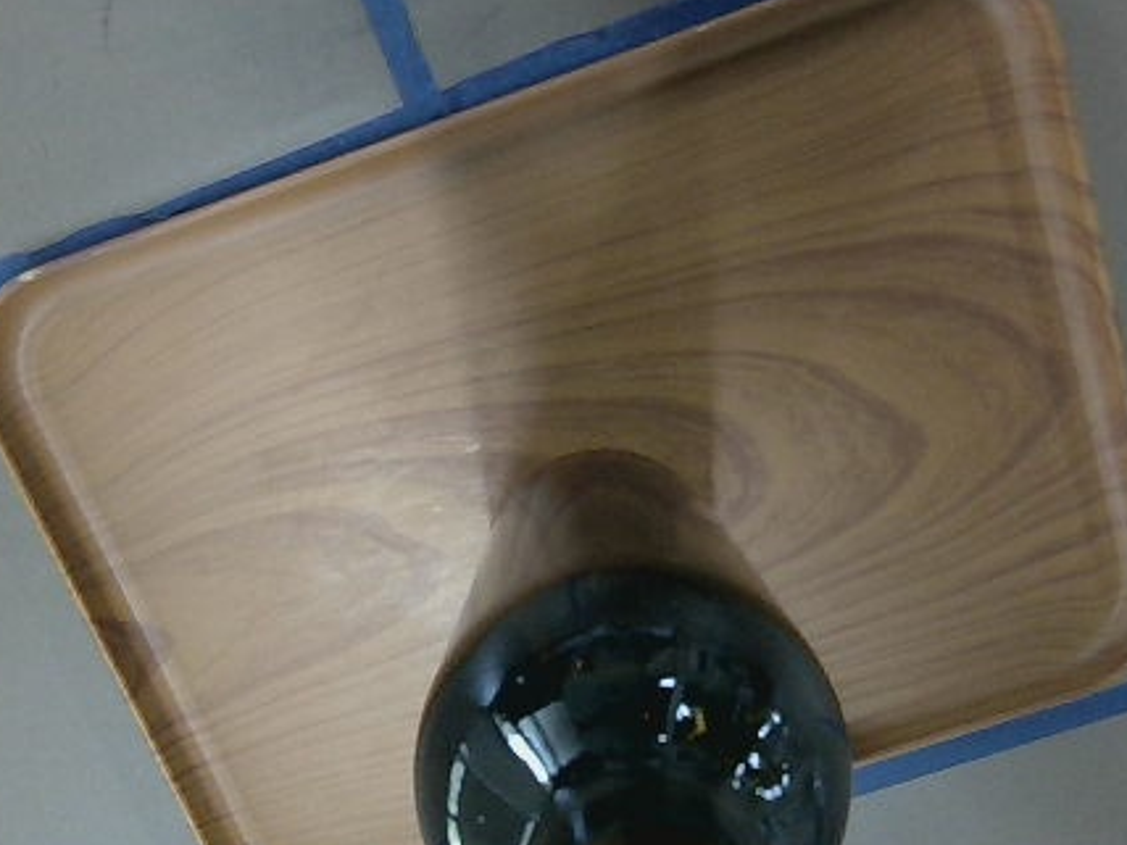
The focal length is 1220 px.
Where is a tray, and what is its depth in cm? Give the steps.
Position in the image: (775, 251)
Edges: (97, 638), (1106, 284)
Apparent span = √((1106 - 97)² + (638 - 284)²) = 1069 px
Physical span ≈ 31.6 cm
Depth = focal length · physical span / apparent span = 1220 · 31.6 / 1069 = 36.1 cm
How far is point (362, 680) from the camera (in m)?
0.381
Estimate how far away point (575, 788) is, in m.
0.181
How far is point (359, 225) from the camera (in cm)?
33.9
